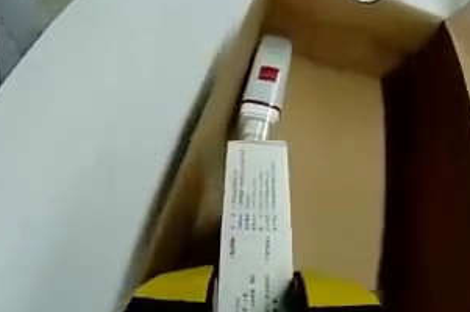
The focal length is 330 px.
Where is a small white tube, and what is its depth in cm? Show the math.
Pixel: (261, 105)
Edge pixels: (247, 85), (283, 92)
Apparent size = sqrt((283 - 247)**2 + (92 - 85)**2) = 37 px
Physical size ~ 2.7 cm
Depth = focal length * physical size / apparent size = 330 * 2.7 / 37 = 24.1 cm
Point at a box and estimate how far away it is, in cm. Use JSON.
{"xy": [423, 195], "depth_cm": 19.9}
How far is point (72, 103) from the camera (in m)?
0.234
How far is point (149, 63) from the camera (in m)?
0.272
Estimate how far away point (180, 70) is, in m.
0.273
